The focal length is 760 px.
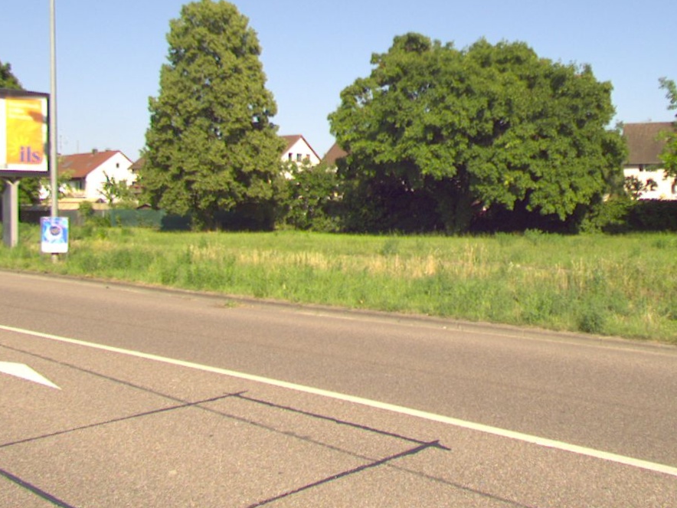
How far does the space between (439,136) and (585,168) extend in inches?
296

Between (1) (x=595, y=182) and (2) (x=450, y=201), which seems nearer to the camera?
(1) (x=595, y=182)

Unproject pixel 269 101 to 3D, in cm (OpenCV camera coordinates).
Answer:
(-448, -987, 5043)

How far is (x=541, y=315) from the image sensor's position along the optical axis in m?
9.51

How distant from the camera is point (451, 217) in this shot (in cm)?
4278

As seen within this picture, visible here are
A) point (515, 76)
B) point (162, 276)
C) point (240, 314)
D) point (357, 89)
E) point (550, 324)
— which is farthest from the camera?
point (357, 89)

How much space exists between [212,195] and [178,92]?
6.71 meters

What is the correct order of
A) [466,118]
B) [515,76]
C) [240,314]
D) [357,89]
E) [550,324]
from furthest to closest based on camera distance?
[357,89]
[515,76]
[466,118]
[240,314]
[550,324]

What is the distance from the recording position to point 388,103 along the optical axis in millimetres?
37051

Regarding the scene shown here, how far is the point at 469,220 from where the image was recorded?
4236cm

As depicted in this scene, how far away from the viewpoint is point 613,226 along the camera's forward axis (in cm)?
4348

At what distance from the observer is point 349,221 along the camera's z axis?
49.9m

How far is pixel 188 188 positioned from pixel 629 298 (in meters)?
39.6

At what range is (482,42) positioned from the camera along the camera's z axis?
40.5 meters

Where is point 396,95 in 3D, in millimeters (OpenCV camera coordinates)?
(2816, -7377, 36037)

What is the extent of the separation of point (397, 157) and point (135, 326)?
90.7 ft

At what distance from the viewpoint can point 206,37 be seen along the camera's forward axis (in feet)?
156

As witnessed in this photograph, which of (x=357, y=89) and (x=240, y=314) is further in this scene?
(x=357, y=89)

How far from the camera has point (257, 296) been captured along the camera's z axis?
42.9 feet

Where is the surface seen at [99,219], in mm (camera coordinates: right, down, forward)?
(-19238, -2801, 62795)

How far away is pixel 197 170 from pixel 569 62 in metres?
22.8

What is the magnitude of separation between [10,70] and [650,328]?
6180 cm

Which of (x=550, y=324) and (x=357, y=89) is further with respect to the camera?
(x=357, y=89)
